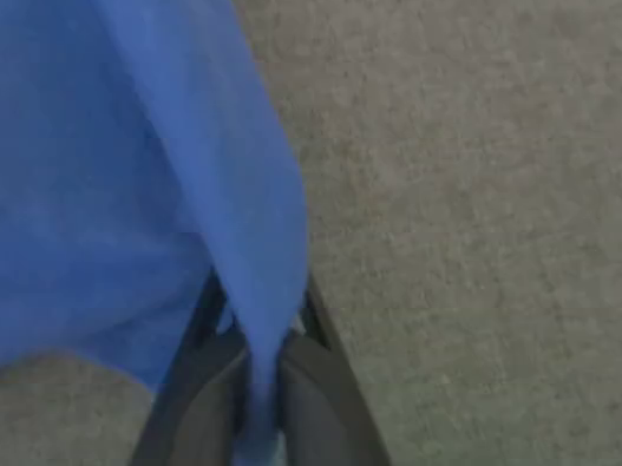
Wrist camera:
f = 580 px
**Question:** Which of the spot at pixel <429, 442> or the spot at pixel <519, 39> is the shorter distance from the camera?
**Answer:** spot at pixel <429, 442>

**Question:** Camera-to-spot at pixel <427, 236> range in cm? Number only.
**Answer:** 13.2

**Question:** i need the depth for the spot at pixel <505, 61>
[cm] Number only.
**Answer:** 14.6

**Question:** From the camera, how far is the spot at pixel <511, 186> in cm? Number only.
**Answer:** 13.7

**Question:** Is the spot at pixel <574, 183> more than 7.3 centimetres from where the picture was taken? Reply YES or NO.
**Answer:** YES

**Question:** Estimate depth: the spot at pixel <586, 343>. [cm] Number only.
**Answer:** 13.1

